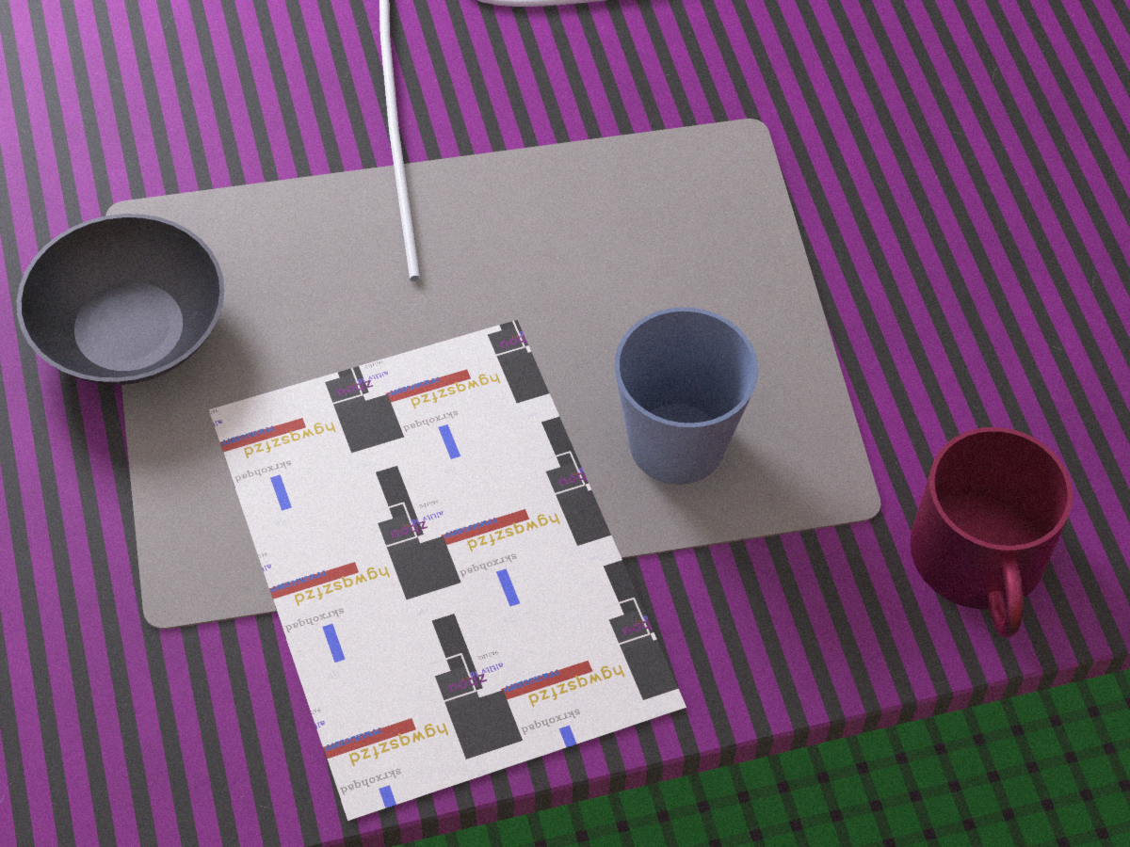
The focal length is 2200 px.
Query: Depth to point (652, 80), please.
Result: 1.57 m
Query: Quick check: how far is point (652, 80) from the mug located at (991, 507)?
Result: 0.41 m
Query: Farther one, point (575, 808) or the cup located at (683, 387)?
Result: point (575, 808)
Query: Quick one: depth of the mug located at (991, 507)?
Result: 1.38 m
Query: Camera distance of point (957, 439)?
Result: 1.32 m
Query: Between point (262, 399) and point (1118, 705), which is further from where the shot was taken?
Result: point (1118, 705)
